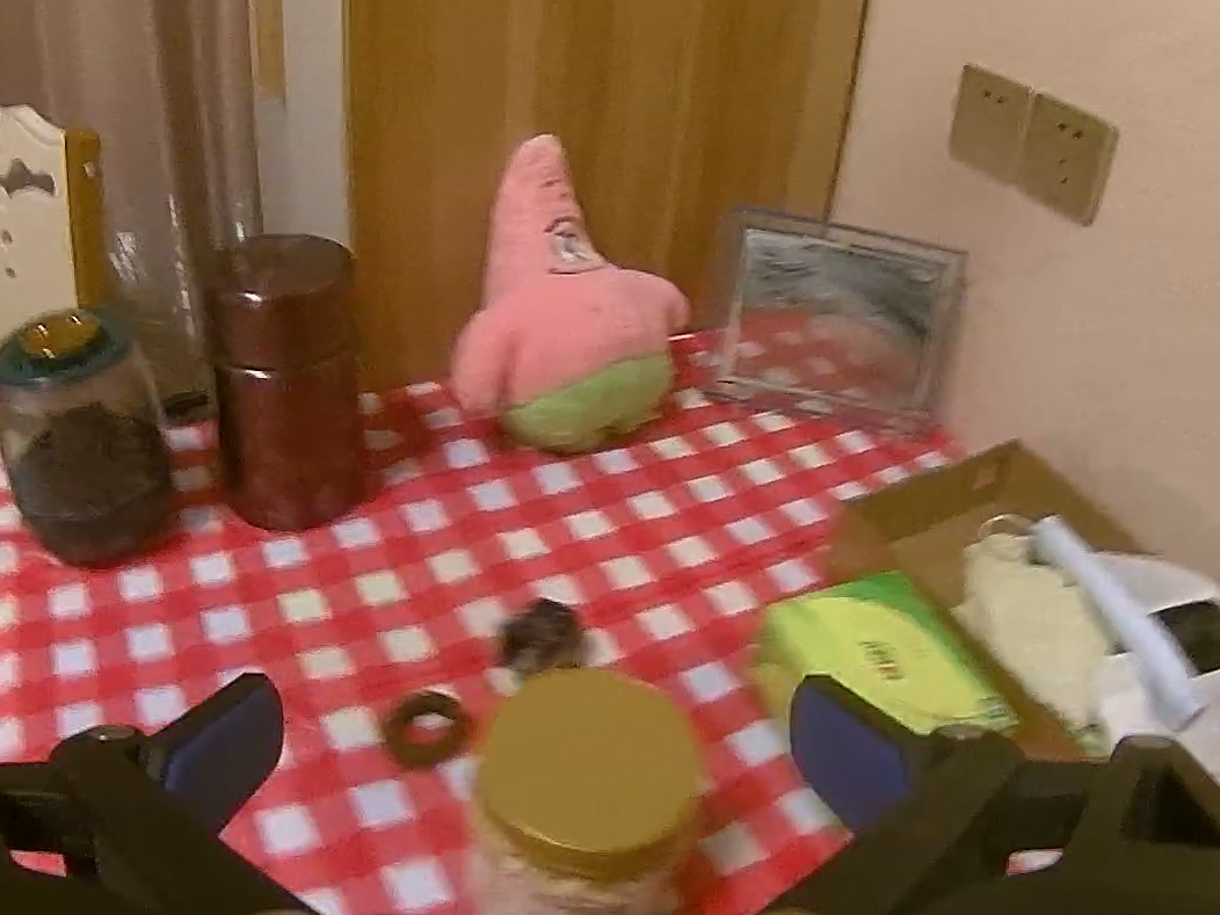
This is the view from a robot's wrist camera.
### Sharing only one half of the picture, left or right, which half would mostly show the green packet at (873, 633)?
Right.

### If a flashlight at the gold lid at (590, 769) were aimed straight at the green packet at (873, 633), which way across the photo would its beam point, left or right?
Right.

